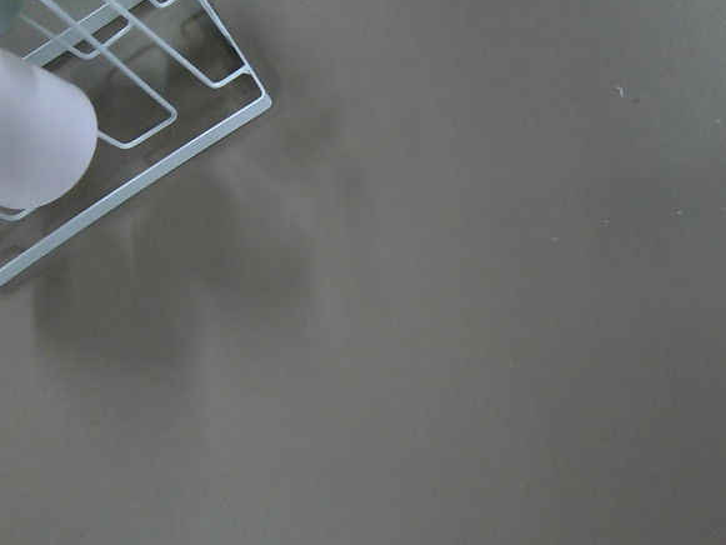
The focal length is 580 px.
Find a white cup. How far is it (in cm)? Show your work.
Location: (48, 119)
Opposite edges: (48, 71), (48, 203)
Span in pixels = 203 - 71 = 132 px
Real span ≈ 6.5 cm
Depth = focal length · real span / span in pixels = 580 · 6.5 / 132 = 28.6 cm
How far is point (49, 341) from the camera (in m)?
0.37
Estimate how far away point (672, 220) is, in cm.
34.6
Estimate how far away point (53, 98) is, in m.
0.28
